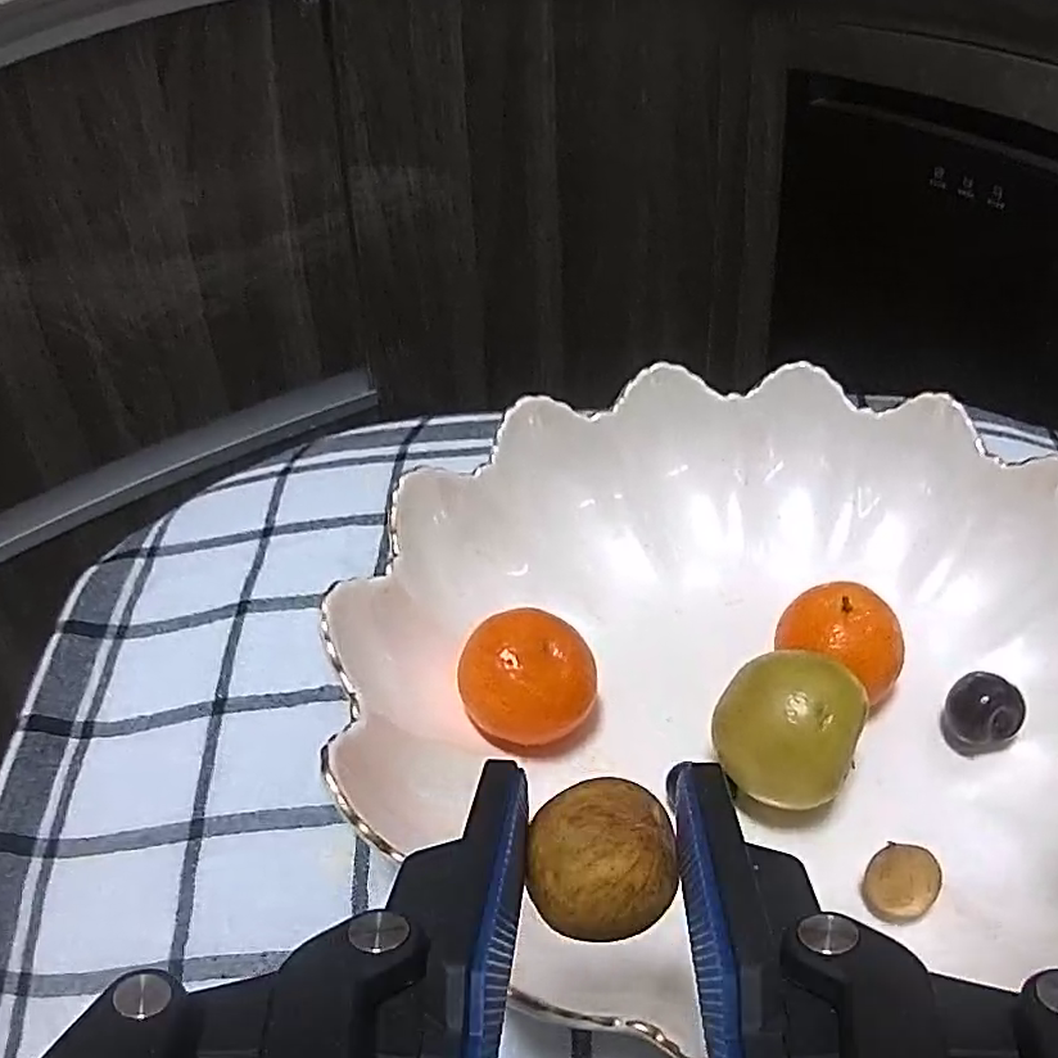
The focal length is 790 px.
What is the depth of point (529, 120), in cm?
54.0
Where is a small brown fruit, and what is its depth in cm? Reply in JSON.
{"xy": [901, 882], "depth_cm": 20.1}
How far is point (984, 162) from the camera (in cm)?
48.0
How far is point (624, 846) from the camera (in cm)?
10.9
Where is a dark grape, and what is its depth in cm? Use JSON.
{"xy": [984, 710], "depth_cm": 24.3}
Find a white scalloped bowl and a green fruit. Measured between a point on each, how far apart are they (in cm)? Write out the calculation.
White scalloped bowl: at (791, 399), depth: about 32.8 cm
Green fruit: at (787, 728), depth: about 21.6 cm
Offset across the image: about 12.5 cm
Depth offset = 32.8 - 21.6 = 11.2 cm
Distance = sqrt(offset across the image^2 + depth offset^2) = sqrt(12.5^2 + 11.2^2) = 16.8 cm
